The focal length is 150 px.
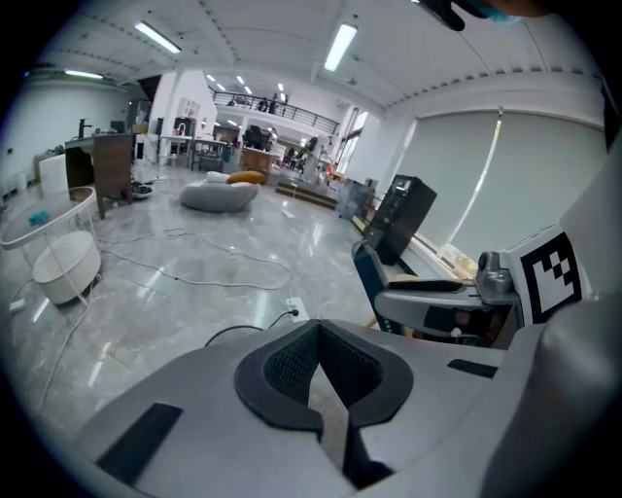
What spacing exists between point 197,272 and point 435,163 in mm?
3017

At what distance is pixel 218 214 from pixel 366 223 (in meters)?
2.262

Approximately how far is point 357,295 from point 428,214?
167.2 centimetres

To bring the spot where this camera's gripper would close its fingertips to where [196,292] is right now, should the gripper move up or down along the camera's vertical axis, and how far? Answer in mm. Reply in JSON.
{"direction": "down", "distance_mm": 179}

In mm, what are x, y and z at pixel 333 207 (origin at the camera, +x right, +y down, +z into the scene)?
(429, -928, 3349)

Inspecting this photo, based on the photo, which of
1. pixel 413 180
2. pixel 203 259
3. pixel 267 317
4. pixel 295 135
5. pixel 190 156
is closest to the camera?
pixel 267 317

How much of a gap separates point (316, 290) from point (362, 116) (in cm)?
767.6

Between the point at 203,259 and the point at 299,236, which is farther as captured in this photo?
the point at 299,236

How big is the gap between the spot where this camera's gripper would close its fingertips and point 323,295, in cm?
88.6

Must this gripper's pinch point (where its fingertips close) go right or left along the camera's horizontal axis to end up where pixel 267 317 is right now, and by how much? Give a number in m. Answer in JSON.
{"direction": "left", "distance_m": 0.247}

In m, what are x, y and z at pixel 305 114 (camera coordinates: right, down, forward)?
(-0.521, -7.099, 6.255)

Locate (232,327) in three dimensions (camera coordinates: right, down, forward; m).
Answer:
(-0.371, 0.359, 0.564)

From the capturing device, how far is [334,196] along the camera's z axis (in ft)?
11.608

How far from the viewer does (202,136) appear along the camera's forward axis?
4126 millimetres

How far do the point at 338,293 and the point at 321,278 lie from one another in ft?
0.563

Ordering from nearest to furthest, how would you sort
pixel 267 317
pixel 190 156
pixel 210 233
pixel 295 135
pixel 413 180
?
pixel 267 317, pixel 210 233, pixel 413 180, pixel 190 156, pixel 295 135

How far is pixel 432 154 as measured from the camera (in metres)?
1.714

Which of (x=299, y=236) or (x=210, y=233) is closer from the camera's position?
(x=210, y=233)

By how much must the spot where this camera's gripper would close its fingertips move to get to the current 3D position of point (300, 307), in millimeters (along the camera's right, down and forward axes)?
(-88, 279, 662)

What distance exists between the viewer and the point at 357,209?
285.5 cm

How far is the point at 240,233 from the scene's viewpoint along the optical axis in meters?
1.224

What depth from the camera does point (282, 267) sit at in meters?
1.048

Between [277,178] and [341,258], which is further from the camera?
[277,178]

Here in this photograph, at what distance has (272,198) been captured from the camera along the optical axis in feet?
8.102

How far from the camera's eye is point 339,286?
1095mm

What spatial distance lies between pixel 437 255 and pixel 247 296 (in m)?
2.018

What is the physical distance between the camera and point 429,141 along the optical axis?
5.811 ft
